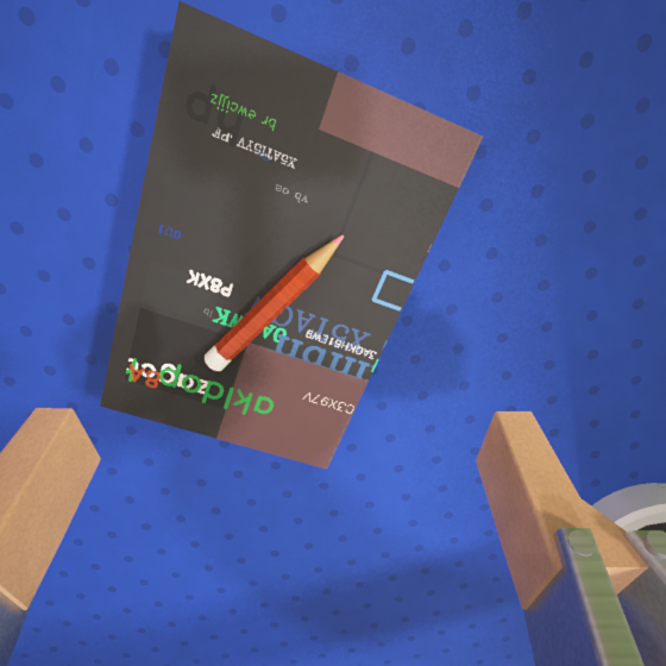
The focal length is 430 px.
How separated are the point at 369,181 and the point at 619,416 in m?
0.207

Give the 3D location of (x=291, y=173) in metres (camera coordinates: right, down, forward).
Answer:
(-0.017, -0.065, 0.174)

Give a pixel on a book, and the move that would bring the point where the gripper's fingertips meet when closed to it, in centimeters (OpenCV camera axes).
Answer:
(249, 215), offset (-2.3, -7.7, 6.5)

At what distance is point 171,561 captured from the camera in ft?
0.958

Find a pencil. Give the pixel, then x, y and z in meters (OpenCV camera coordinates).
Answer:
(270, 307), at (-0.027, -0.011, 0.186)

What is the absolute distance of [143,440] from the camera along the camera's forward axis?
0.824 ft

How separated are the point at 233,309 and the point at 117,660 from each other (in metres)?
0.323

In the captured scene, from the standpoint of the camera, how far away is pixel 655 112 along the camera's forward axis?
0.189 metres

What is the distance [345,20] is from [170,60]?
0.233ft

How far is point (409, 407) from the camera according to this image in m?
0.247

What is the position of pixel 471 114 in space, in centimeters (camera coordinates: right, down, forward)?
(6.1, -9.5, 18.7)

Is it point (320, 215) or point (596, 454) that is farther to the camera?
point (596, 454)

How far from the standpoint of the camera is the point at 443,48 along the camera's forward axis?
17.7 cm

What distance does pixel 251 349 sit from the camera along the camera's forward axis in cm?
20.5

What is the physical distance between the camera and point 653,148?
0.195 metres

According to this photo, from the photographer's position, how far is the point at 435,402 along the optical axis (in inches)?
9.71

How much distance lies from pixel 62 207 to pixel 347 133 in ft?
0.444

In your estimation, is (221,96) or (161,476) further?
(161,476)

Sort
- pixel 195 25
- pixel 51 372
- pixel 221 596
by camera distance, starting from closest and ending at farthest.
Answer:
1. pixel 195 25
2. pixel 51 372
3. pixel 221 596
